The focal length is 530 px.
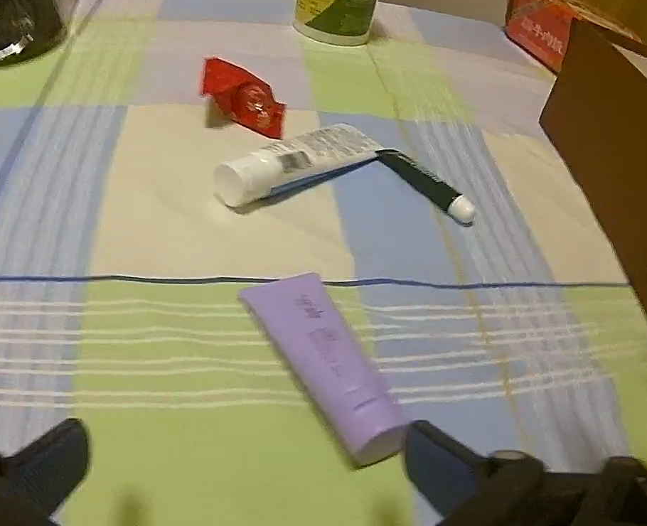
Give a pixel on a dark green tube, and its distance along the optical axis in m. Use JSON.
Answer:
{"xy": [426, 185], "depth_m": 0.354}

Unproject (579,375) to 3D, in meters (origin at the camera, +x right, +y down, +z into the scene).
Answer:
(0.151, 0.062, 0.279)

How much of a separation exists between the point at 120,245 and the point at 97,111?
0.465ft

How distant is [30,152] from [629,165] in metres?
0.429

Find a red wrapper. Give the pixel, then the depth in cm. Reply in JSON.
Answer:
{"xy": [245, 97], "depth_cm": 35.7}

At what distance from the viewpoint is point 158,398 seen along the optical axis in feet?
0.722

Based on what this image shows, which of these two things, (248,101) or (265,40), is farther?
(265,40)

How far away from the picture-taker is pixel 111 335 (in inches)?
9.32

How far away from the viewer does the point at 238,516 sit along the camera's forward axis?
7.57 inches

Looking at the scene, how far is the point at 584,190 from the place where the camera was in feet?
1.340

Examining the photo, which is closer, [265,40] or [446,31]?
[265,40]

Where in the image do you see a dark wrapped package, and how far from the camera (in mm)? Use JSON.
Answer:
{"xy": [2, 8], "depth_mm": 350}

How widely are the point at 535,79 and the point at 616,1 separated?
336 mm

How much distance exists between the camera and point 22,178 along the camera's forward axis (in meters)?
0.294

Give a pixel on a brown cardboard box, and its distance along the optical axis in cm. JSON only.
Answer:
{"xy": [631, 170], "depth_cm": 34.8}

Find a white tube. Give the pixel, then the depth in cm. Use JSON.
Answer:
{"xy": [295, 163], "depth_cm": 31.8}

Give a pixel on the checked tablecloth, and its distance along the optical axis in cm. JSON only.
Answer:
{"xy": [89, 341], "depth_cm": 23.1}

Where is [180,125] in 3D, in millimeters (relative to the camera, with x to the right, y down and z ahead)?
(-99, -99, 358)

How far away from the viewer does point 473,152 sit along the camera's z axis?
16.17 inches

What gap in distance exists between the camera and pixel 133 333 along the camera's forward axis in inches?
9.45

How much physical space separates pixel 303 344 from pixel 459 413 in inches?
3.36

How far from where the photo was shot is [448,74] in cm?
50.2

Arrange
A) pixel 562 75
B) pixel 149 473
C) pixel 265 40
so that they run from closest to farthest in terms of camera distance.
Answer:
pixel 149 473 → pixel 562 75 → pixel 265 40
